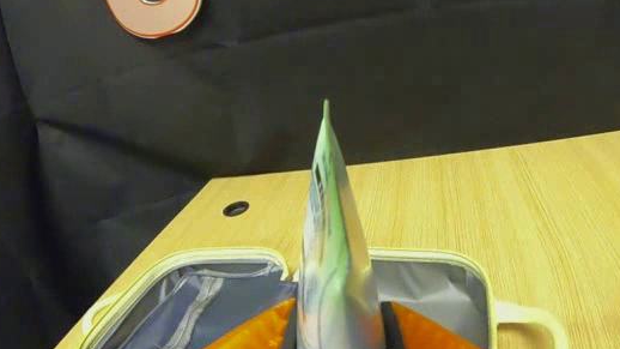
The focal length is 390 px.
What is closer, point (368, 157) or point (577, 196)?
point (577, 196)

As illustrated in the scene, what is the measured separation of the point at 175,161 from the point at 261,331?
86.0cm

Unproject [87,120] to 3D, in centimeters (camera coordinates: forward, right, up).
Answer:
(88.0, -58.8, 14.5)

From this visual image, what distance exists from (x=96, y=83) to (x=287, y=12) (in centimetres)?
53.3

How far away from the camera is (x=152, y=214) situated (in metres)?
0.981

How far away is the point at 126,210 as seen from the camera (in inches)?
38.65

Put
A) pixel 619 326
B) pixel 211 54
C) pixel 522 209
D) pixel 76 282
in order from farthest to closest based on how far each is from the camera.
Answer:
pixel 76 282
pixel 211 54
pixel 522 209
pixel 619 326

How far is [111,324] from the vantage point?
1.406 ft

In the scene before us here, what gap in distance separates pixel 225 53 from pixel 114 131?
16.13 inches

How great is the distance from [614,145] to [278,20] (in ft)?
2.304

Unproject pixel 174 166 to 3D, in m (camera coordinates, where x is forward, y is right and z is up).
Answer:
(0.929, -0.345, 0.019)

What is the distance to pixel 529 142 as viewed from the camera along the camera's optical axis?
66.1cm

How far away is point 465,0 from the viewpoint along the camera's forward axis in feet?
1.734

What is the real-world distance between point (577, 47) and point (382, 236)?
50.6cm

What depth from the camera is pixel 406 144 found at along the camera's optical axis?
0.749 metres

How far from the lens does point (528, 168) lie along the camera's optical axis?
61.3cm

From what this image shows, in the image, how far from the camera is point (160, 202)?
0.983 meters

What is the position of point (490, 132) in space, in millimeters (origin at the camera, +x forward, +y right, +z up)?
(674, 346, 87)

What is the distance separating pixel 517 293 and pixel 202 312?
0.400 m

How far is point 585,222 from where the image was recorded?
445mm

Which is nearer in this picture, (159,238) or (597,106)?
(597,106)

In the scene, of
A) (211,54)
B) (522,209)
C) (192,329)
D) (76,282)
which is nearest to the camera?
(192,329)

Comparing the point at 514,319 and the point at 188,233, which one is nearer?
the point at 514,319
